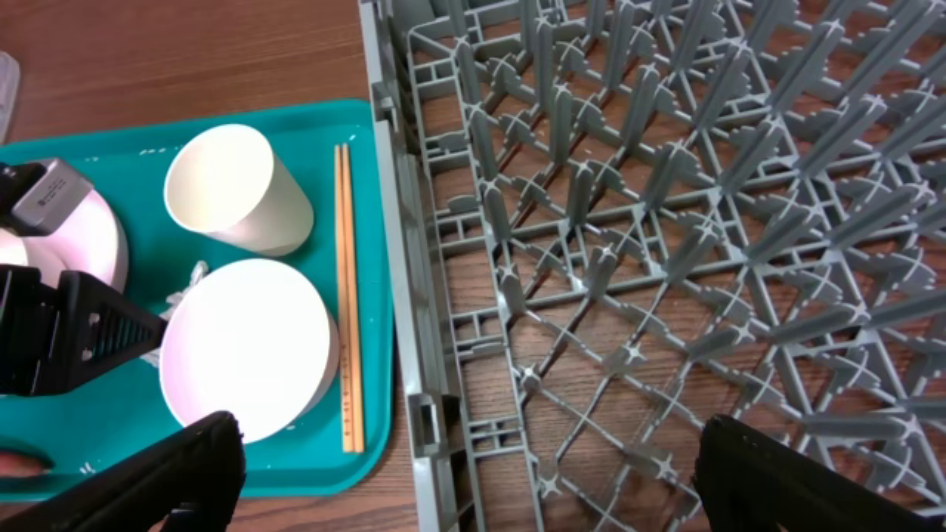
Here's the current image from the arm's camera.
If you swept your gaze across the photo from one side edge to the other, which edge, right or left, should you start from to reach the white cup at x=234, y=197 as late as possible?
right
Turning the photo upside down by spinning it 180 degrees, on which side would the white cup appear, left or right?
right
